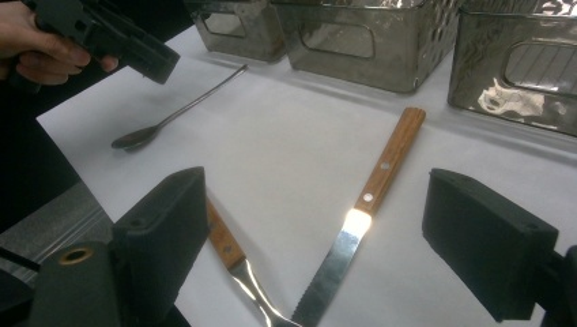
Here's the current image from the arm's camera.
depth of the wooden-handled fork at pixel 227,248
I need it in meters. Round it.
0.18m
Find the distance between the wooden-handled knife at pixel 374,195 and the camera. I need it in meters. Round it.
0.19m
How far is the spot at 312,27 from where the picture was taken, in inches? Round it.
11in
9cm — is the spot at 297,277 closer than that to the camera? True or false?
false
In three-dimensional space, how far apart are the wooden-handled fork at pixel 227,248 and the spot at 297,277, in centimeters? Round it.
5cm
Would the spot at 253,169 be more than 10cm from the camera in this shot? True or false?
true
